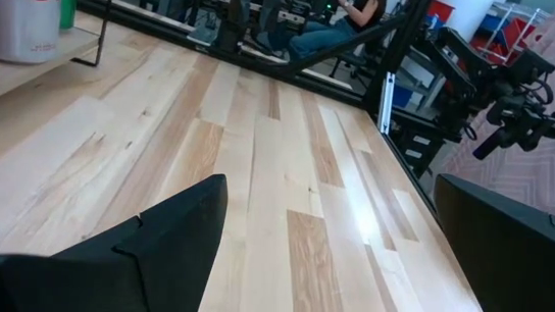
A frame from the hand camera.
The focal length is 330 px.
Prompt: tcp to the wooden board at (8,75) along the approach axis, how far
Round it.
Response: Looks like 21 centimeters.

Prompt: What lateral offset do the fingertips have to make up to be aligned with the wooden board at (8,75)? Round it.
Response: It's 28 centimeters to the left.

